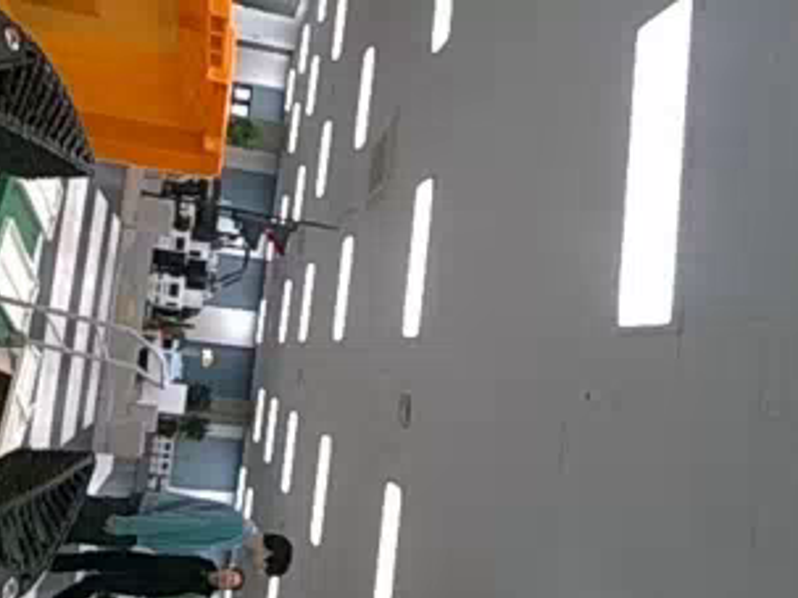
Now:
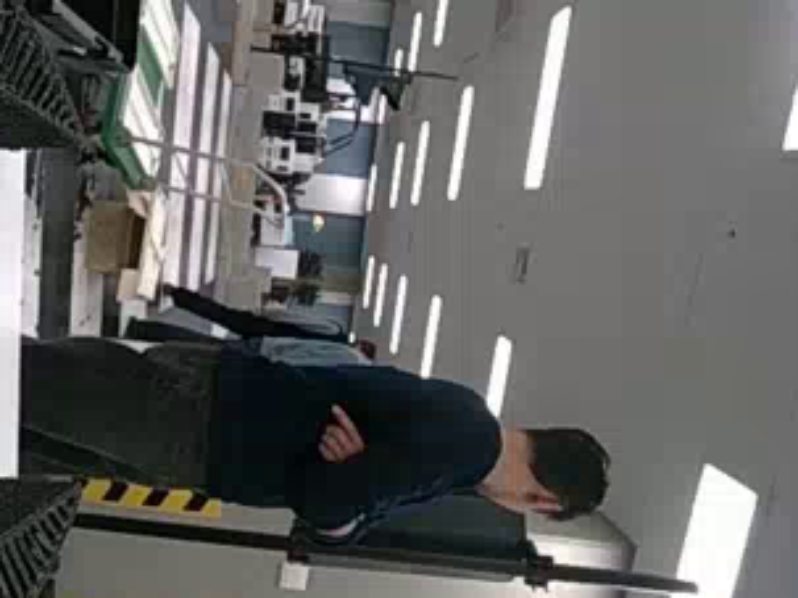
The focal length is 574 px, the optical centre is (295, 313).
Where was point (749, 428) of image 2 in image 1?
[628, 594]
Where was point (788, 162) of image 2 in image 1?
[623, 336]
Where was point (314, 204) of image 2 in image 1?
[204, 335]
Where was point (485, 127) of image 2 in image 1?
[365, 275]
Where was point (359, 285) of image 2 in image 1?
[250, 418]
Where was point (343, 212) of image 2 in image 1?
[233, 343]
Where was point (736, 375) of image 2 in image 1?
[609, 537]
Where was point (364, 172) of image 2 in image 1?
[254, 305]
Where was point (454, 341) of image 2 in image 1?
[344, 484]
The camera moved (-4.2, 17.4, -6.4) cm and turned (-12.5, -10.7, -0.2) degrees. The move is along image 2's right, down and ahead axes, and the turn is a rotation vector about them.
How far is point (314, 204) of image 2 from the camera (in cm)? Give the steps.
Same point in image 1: (204, 335)
Lens distortion: small
With the camera's turn undone = (204, 335) rotated by (12.5, 10.7, 0.2) degrees = (312, 209)
Disparity in y = 209 - 204 = 5 px, too small to triangulate
Estimated depth ≈ 1012.6 cm
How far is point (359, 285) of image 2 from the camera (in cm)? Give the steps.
Same point in image 1: (250, 418)
Lens distortion: small
With the camera's turn undone = (250, 418) rotated by (12.5, 10.7, 0.2) degrees = (358, 291)
Disparity in y = 291 - 285 = 6 px, too small to triangulate
Estimated depth ≈ 1009.1 cm
